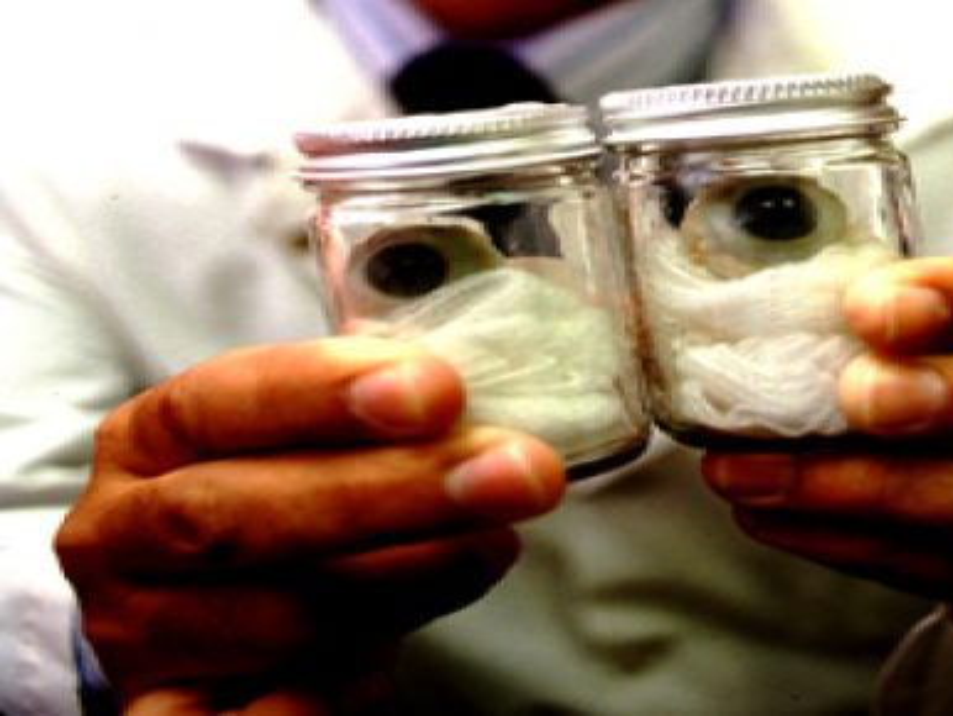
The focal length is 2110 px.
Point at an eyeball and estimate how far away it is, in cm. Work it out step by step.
Position in the image: (761, 223)
Endpoints: (682, 235), (845, 211)
Size in the image = √((845 − 682)² + (235 − 211)²) = 165 px
True size ≈ 2.9 cm
Distance from the camera = focal length × true size / size in the image = 2110 × 2.9 / 165 = 37.1 cm
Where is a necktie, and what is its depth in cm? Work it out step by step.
Position in the image: (465, 80)
Endpoints: (393, 80), (541, 80)
Size in the image = 541 − 393 = 148 px
True size ≈ 3.7 cm
Distance from the camera = focal length × true size / size in the image = 2110 × 3.7 / 148 = 52.8 cm
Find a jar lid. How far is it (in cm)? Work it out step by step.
Position in the image: (445, 144)
Endpoints: (304, 156), (591, 129)
Size in the image = √((591 − 304)² + (156 − 129)²) = 288 px
True size ≈ 5.0 cm
Distance from the camera = focal length × true size / size in the image = 2110 × 5.0 / 288 = 36.6 cm
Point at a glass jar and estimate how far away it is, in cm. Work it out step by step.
Position in the image: (487, 262)
Endpoints: (359, 124), (645, 440)
Size in the image = √((645 − 359)² + (440 − 124)²) = 426 px
True size ≈ 7.5 cm
Distance from the camera = focal length × true size / size in the image = 2110 × 7.5 / 426 = 37.1 cm
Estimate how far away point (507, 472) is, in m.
0.35
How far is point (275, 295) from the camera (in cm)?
54.8
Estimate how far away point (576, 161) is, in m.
0.38
